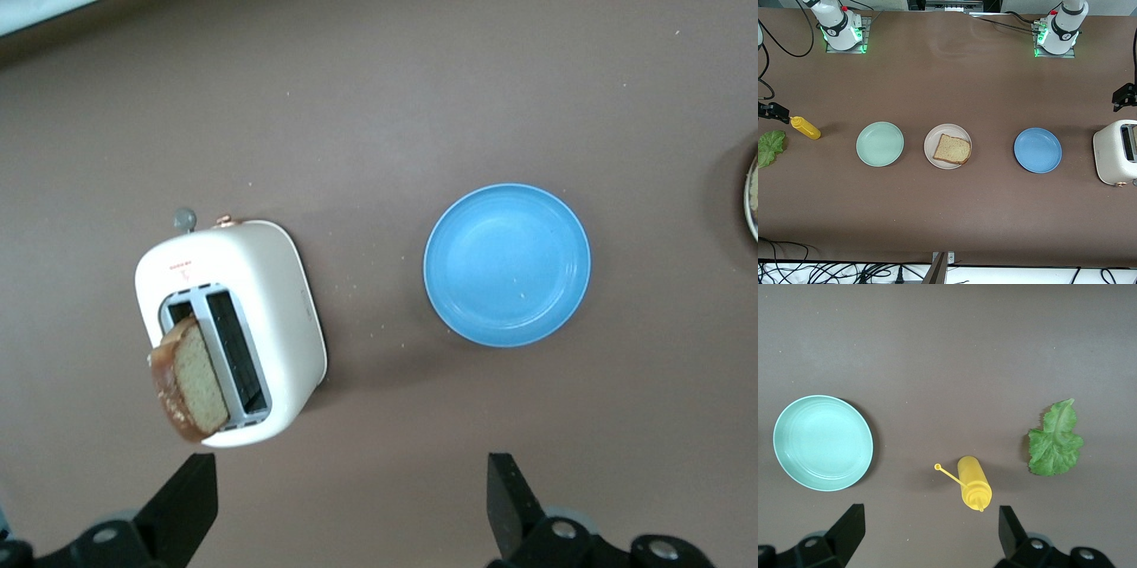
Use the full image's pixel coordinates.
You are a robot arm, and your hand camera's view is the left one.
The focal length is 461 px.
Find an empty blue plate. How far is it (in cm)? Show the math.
Pixel: (507, 264)
Opposite edges: (423, 265), (591, 265)
Apparent size = 591 − 423 = 168 px
Actual size ≈ 20.1 cm
Distance = focal length × actual size / apparent size = 461 × 20.1 / 168 = 55.2 cm
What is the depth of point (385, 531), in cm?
65.8
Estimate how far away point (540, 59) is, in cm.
53.1
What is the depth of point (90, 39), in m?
0.568
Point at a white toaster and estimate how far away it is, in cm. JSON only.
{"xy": [278, 308], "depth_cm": 47.2}
